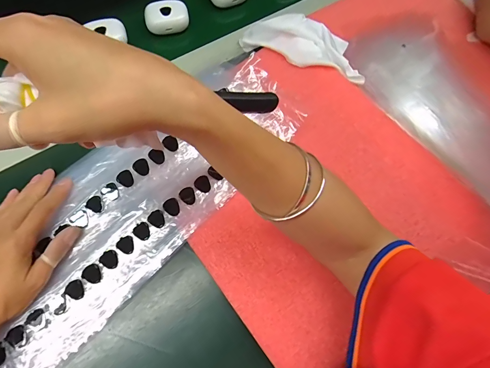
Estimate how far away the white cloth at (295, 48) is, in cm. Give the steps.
Endpoints: (239, 40), (364, 77)
Real size: about 16.6 cm
Apparent size = sqrt((364 - 239)^2 + (77 - 40)^2) = 130 px
Focal length: about 310 px
Depth = focal length * real size / apparent size = 310 * 16.6 / 130 = 39.6 cm
